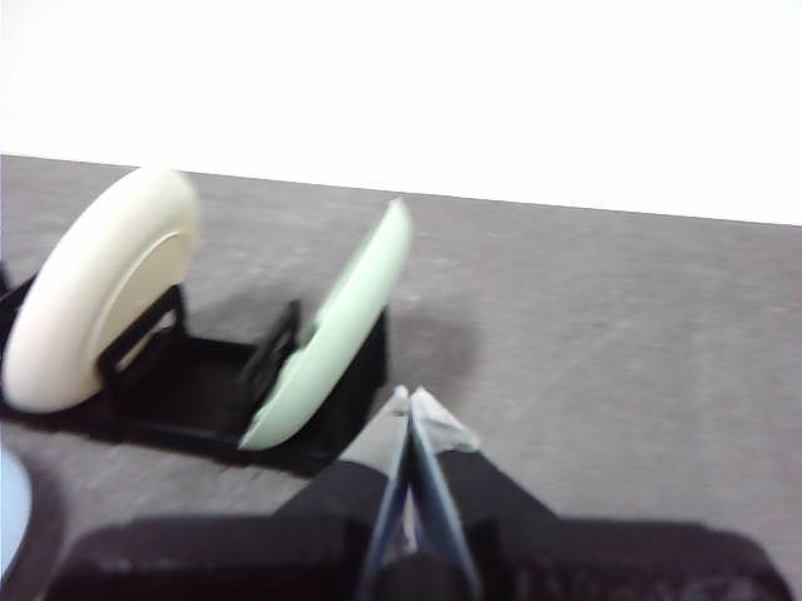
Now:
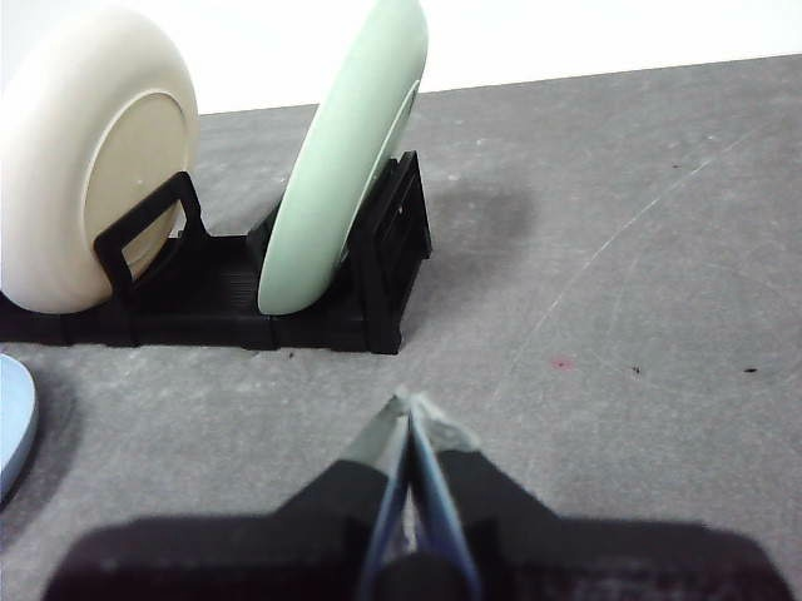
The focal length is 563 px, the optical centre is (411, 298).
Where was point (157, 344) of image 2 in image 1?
[135, 444]
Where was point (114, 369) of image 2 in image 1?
[95, 466]
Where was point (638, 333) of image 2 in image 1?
[544, 495]
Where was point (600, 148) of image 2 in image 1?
[539, 290]
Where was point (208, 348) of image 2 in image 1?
[182, 456]
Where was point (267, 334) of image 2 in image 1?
[239, 454]
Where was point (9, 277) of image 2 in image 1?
[22, 395]
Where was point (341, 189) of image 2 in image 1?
[326, 379]
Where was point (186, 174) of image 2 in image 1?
[179, 286]
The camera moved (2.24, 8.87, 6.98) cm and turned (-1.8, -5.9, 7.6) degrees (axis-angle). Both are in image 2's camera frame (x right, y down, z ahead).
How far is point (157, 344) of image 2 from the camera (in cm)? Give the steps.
In image 1: (135, 444)
Lens distortion: small
Corrected for the turn = (135, 444) rotated by (1.8, 5.9, -7.6) degrees = (225, 449)
Shift in y = 449 - 344 = 105 px
Pixels from centre = 449 - 298 = 151 px
Depth = (focal length × move down - pixels from centre × move ahead) / shift = (563 × 8.87 - 151 × 6.98) / 105 = (4993.81 - 1053.98) / 105 = 3939.83 / 105 = 37.5 cm
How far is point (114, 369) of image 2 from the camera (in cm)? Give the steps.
In image 1: (95, 466)
Lens distortion: small
Corrected for the turn = (95, 466) rotated by (1.8, 5.9, -7.6) degrees = (192, 474)
Shift in y = 474 - 369 = 105 px
Pixels from centre = 474 - 298 = 176 px
Depth = (focal length × move down - pixels from centre × move ahead) / shift = (563 × 8.87 - 176 × 6.98) / 105 = (4993.81 - 1228.48) / 105 = 3765.33 / 105 = 35.9 cm
